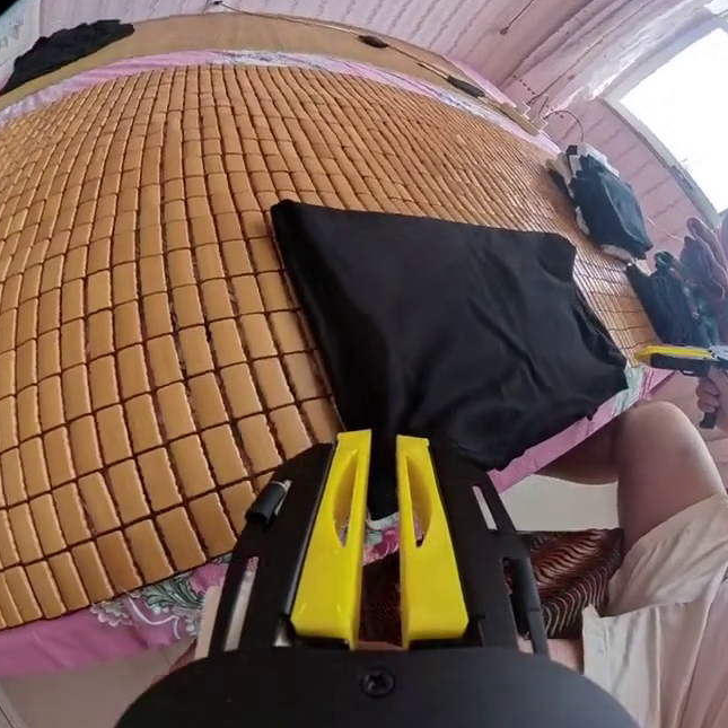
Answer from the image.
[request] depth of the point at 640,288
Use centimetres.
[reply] Approximately 59.2 centimetres.
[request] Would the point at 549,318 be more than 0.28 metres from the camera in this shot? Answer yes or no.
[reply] Yes.
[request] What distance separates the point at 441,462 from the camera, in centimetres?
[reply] I'd estimate 9.9 centimetres.
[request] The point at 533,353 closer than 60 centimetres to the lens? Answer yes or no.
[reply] Yes.
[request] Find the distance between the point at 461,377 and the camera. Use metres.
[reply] The camera is 0.262 metres from the point at 461,377.
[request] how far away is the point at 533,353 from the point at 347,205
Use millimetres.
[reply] My estimate is 247 millimetres.
